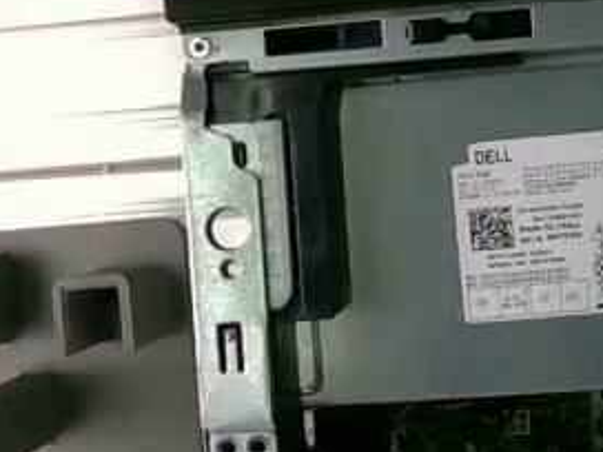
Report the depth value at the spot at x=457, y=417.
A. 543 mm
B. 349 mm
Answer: B.
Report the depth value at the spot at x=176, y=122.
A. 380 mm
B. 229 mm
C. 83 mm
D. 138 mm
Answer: A.
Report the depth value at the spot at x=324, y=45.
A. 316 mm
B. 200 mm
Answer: B.
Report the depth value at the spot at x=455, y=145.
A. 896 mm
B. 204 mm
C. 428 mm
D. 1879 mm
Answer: B.
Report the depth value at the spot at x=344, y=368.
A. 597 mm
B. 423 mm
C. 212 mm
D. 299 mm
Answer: C.
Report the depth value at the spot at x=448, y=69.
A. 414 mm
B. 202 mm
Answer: B.
